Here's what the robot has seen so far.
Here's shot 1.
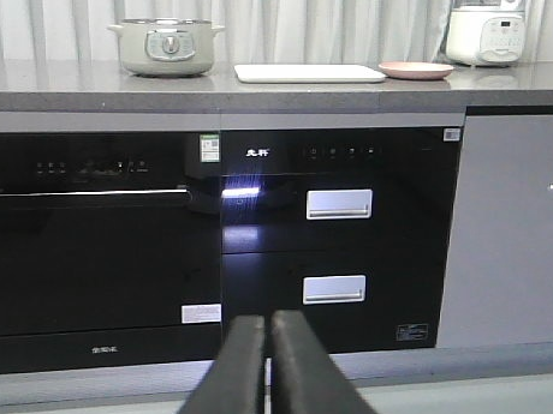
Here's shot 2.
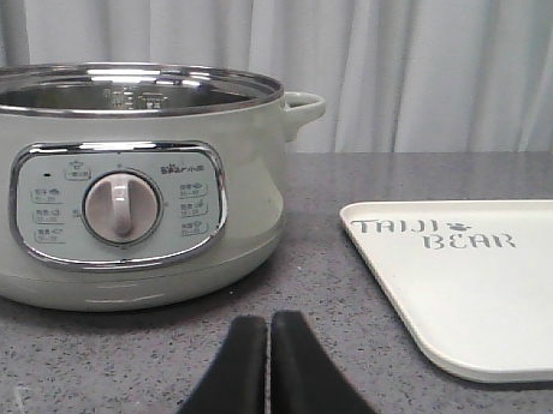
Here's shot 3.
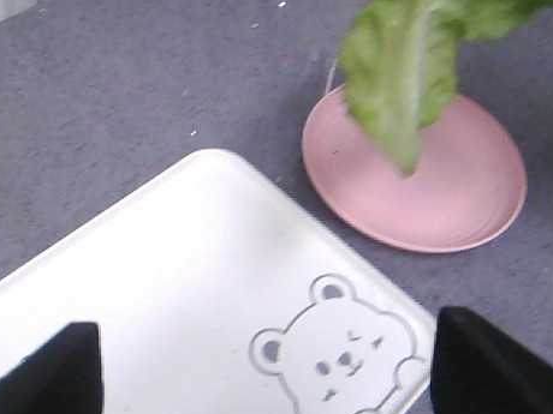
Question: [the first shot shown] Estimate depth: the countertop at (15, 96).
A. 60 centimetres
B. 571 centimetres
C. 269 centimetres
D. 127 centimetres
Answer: D. 127 centimetres

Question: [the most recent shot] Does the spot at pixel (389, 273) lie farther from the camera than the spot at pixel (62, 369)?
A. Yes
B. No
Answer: A. Yes

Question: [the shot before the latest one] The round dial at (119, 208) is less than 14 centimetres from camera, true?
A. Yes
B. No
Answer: B. No

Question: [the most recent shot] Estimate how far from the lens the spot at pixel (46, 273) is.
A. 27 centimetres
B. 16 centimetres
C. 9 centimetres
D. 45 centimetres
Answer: D. 45 centimetres

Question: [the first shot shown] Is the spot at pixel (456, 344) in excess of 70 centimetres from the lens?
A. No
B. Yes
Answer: B. Yes

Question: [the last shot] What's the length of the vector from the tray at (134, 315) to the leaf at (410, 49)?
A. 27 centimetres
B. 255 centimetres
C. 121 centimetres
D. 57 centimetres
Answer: A. 27 centimetres

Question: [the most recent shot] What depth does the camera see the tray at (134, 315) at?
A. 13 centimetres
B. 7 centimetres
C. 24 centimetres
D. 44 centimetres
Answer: D. 44 centimetres

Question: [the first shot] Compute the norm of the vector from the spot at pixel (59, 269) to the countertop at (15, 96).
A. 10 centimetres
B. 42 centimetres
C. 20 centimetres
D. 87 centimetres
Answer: B. 42 centimetres

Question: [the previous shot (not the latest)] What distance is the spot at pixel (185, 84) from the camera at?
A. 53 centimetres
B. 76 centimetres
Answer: A. 53 centimetres

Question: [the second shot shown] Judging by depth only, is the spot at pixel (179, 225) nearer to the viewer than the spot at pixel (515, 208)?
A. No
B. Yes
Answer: B. Yes

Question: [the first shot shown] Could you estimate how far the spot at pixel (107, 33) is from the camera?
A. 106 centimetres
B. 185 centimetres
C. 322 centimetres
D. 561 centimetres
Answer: B. 185 centimetres

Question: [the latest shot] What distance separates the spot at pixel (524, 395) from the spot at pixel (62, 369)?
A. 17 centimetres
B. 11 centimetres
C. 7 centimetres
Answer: C. 7 centimetres

